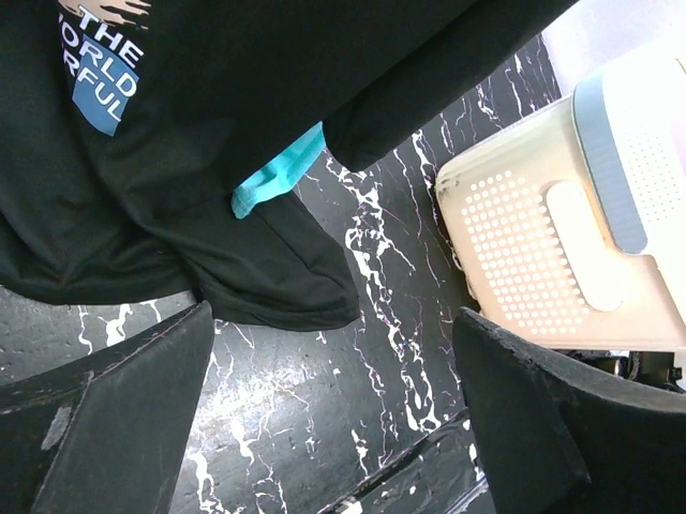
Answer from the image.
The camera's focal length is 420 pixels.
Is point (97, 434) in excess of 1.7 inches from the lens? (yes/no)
yes
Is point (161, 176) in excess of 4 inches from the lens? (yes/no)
yes
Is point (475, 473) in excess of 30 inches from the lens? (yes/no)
no
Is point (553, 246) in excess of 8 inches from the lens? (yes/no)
yes
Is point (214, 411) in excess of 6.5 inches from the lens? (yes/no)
yes
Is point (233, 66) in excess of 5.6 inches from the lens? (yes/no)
yes
